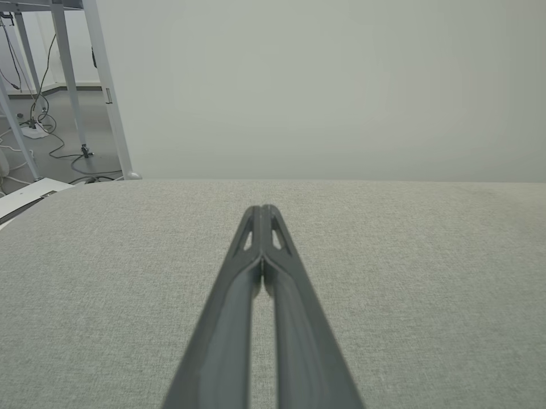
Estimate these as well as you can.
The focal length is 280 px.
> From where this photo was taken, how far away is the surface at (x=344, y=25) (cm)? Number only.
48.8
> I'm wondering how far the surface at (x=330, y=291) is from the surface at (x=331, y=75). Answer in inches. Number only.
17.3
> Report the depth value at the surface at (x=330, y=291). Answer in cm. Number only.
24.8
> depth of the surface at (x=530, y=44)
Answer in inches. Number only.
20.1
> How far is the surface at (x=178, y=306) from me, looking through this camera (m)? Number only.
0.224
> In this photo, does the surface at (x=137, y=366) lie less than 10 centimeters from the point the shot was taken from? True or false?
false
